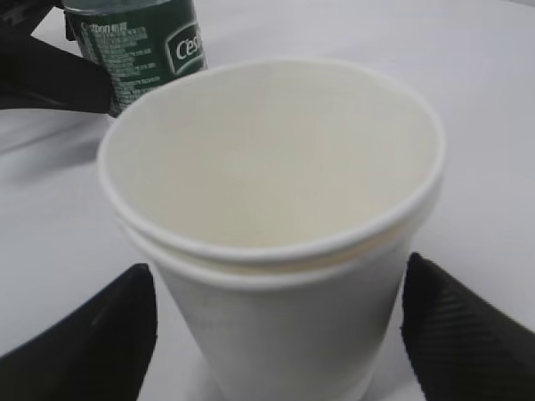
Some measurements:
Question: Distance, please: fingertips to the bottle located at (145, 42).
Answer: around 17.6 cm

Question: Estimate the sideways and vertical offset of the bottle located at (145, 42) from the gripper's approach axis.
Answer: left: 6.9 cm, then up: 5.1 cm

